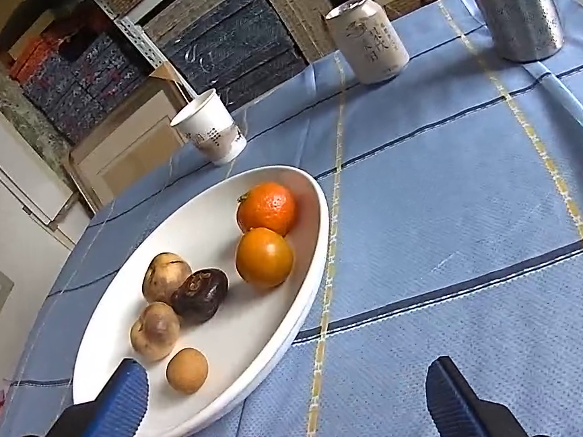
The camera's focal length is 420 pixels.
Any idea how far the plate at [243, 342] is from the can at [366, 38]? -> I'd say 0.320 m.
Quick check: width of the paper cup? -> 0.059 m or so.
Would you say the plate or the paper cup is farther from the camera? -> I think the paper cup.
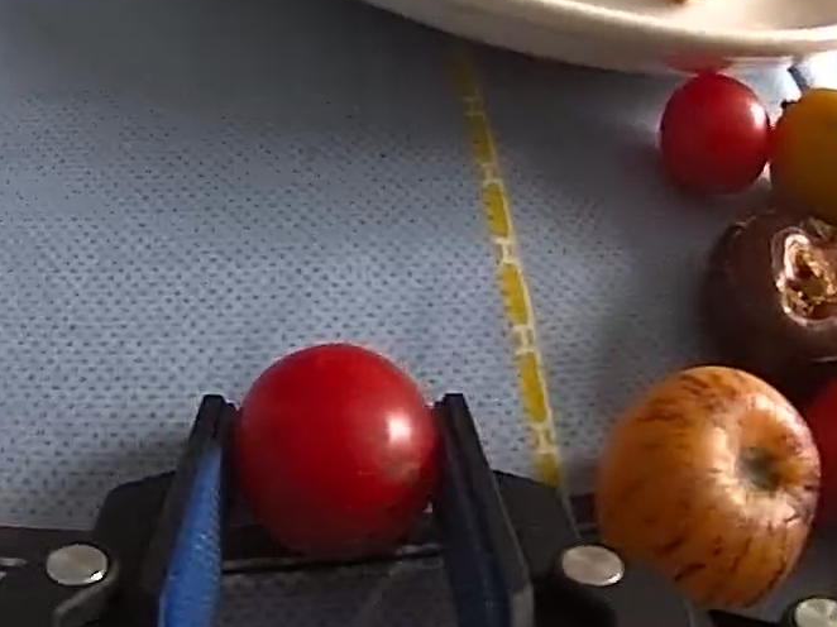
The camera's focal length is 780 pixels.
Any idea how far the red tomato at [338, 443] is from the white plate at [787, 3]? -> I'd say 0.205 m.
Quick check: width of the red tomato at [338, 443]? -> 0.028 m or so.
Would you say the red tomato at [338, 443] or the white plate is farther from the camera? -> I think the white plate.
